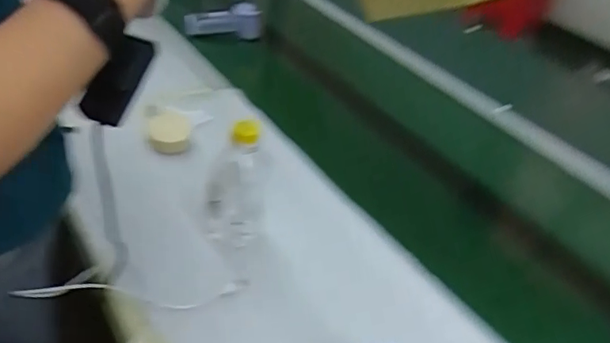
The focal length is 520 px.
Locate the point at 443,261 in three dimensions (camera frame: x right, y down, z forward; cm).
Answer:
(41.3, 27.1, 161.3)

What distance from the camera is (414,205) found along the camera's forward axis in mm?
1576

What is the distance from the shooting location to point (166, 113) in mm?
773

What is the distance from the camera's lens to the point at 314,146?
135.7 cm

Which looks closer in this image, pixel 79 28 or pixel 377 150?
pixel 79 28

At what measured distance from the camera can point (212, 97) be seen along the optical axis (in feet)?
2.81

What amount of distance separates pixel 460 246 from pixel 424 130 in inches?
17.85

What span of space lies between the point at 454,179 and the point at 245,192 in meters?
0.94

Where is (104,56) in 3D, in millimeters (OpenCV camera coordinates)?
(-126, -73, 322)

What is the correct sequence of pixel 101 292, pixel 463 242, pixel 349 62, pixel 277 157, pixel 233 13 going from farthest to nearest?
pixel 463 242
pixel 349 62
pixel 233 13
pixel 277 157
pixel 101 292

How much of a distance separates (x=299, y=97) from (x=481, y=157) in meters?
0.48

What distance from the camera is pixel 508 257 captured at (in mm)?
1472

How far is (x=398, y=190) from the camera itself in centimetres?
151.7

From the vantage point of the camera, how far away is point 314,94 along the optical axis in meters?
1.21

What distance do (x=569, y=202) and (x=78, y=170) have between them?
3.491ft

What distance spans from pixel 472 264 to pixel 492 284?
78mm

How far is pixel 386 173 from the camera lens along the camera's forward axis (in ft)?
4.82

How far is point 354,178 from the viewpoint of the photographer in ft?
4.85

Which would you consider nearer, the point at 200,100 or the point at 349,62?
the point at 200,100

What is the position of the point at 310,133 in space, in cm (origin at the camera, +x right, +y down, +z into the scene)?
(1.2, -9.4, 131.6)

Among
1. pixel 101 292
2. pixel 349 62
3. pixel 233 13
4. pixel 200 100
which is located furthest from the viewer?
pixel 349 62

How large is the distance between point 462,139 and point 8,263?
3.620ft
